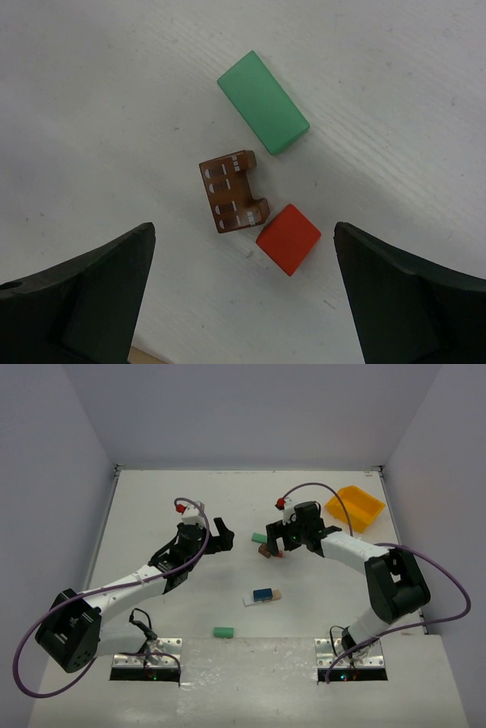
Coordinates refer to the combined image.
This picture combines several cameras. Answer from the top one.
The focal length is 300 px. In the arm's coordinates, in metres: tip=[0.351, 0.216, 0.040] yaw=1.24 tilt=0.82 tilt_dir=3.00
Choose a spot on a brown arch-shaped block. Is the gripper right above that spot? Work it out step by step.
Brown arch-shaped block: pixel (233, 192)
Going straight down, the gripper lands at: (254, 214)
Gap right in the picture ≈ -0.012 m
Gap up in the picture ≈ 0.013 m
Picture right, in the arm's axes = (cos(yaw), sin(yaw)) = (cos(1.24), sin(1.24)) = (0.325, 0.946)
Picture up, in the arm's axes = (-sin(yaw), cos(yaw)) = (-0.946, 0.325)
Move = gap right · picture right + gap up · picture up = -0.012 · (0.325, 0.946) + 0.013 · (-0.946, 0.325) = (-0.016, -0.007) m
Goal = tip + move = (0.351, 0.216) + (-0.016, -0.007) = (0.335, 0.209) m
Distance to move = √((-0.016)² + (-0.007)²) = 0.017 m
Lined up (within 0.02 m)? 0.017 < 0.02, so yes
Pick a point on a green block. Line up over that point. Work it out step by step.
Green block: pixel (264, 102)
Going straight down, the gripper lands at: (254, 214)
Gap right in the picture ≈ 0.004 m
Gap up in the picture ≈ 0.066 m
Picture right, in the arm's axes = (cos(yaw), sin(yaw)) = (cos(1.24), sin(1.24)) = (0.325, 0.946)
Picture up, in the arm's axes = (-sin(yaw), cos(yaw)) = (-0.946, 0.325)
Move = gap right · picture right + gap up · picture up = 0.004 · (0.325, 0.946) + 0.066 · (-0.946, 0.325) = (-0.061, 0.025) m
Goal = tip + move = (0.351, 0.216) + (-0.061, 0.025) = (0.290, 0.241) m
Distance to move = √((-0.061)² + 0.025²) = 0.066 m
Lined up to begin with (within 0.02 m)? 0.066 ≥ 0.02, so no
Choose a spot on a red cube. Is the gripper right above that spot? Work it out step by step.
Red cube: pixel (289, 239)
Going straight down, the gripper lands at: (254, 214)
Gap right in the picture ≈ 0.019 m
Gap up in the picture ≈ -0.017 m
Picture right, in the arm's axes = (cos(yaw), sin(yaw)) = (cos(1.24), sin(1.24)) = (0.325, 0.946)
Picture up, in the arm's axes = (-sin(yaw), cos(yaw)) = (-0.946, 0.325)
Move = gap right · picture right + gap up · picture up = 0.019 · (0.325, 0.946) + (-0.017) · (-0.946, 0.325) = (0.022, 0.012) m
Goal = tip + move = (0.351, 0.216) + (0.022, 0.012) = (0.373, 0.228) m
Distance to move = √(0.022² + 0.012²) = 0.025 m
Lined up (within 0.02 m)? 0.025 ≥ 0.02, so no
